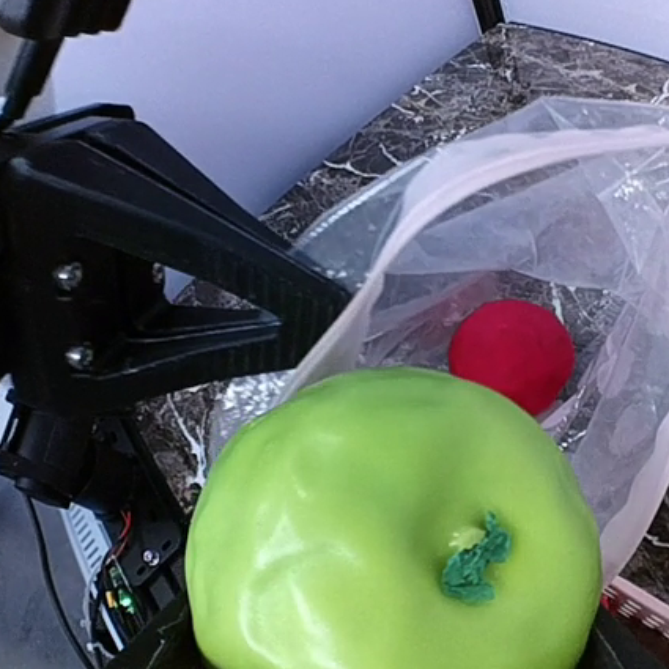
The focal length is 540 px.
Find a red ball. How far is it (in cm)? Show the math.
Position in the image: (512, 347)
Endpoints: (462, 322), (569, 377)
Apparent span = √((569 - 462)² + (377 - 322)²) = 120 px
Actual span ≈ 7.8 cm
Distance = focal length · actual span / apparent span = 540 · 7.8 / 120 = 35.1 cm
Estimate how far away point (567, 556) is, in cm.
7.1
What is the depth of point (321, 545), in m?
0.06
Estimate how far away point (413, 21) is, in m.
0.63
